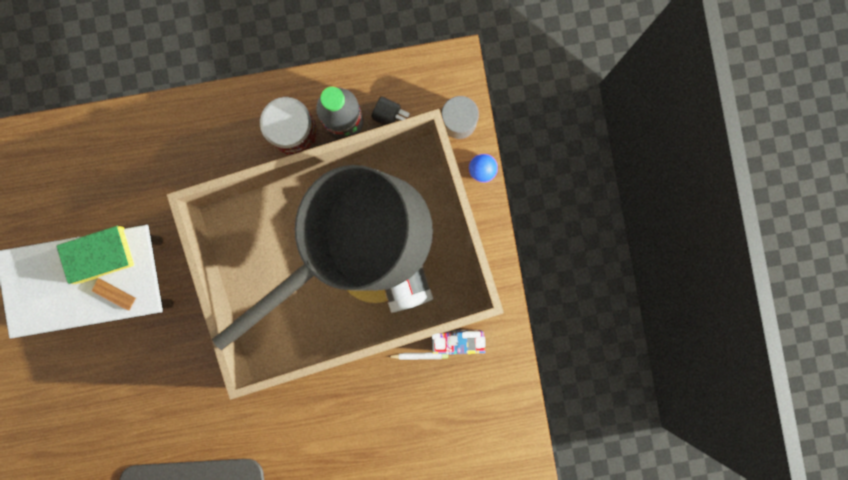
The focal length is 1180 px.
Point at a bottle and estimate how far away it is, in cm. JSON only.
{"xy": [339, 113], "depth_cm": 164.2}
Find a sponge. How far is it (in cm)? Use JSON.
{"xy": [95, 255], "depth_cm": 162.4}
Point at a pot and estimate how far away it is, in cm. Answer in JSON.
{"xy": [350, 239], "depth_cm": 169.4}
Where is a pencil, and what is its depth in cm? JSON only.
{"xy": [419, 356], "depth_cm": 180.6}
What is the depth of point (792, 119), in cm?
266.8
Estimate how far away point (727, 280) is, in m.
1.837
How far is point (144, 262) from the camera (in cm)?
165.9
